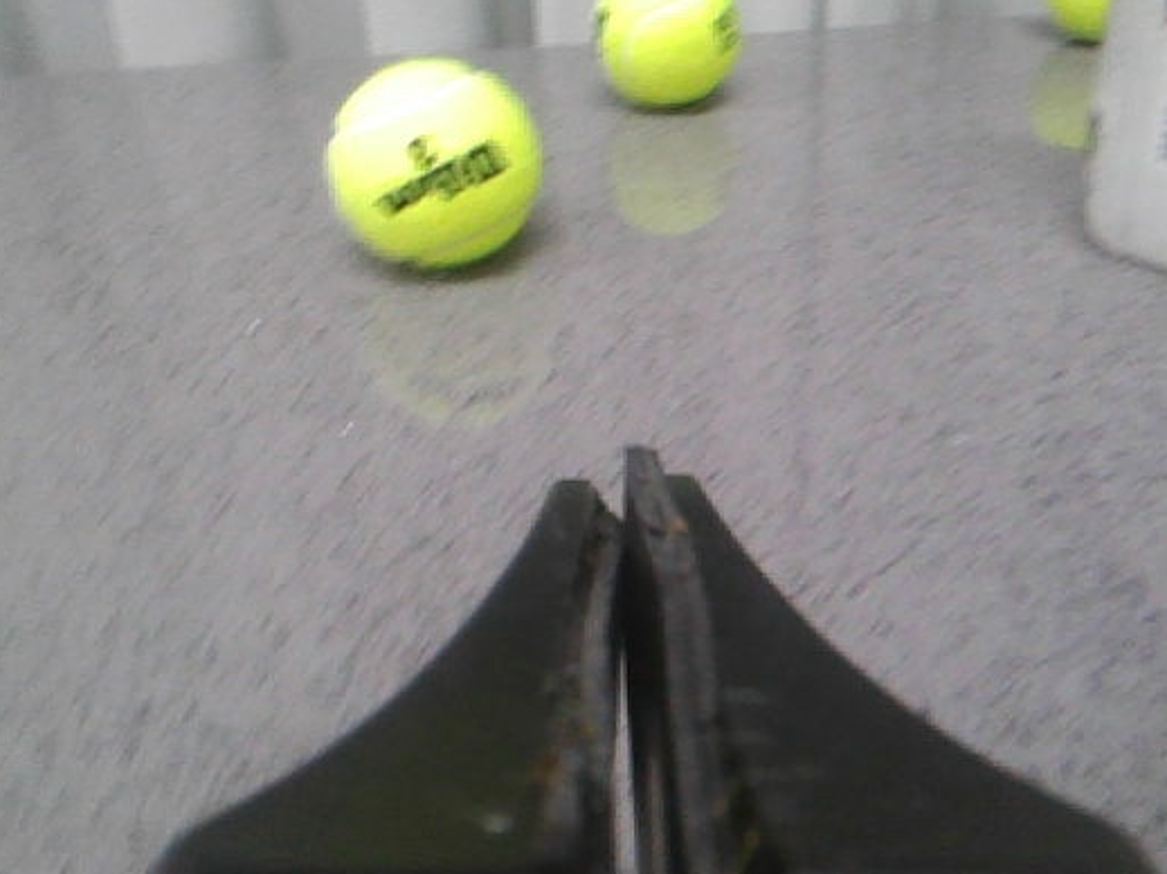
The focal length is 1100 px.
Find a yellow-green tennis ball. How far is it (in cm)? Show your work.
Location: (432, 153)
Edge pixels: (327, 162), (540, 162)
Size in the image = 540 − 327 = 213 px
Physical size ≈ 7.1 cm
Distance = focal length × physical size ÷ size in the image = 1100 × 7.1 ÷ 213 = 36.7 cm
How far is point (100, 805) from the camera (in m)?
0.197
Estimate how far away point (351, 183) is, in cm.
36.2
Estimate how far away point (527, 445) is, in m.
0.289
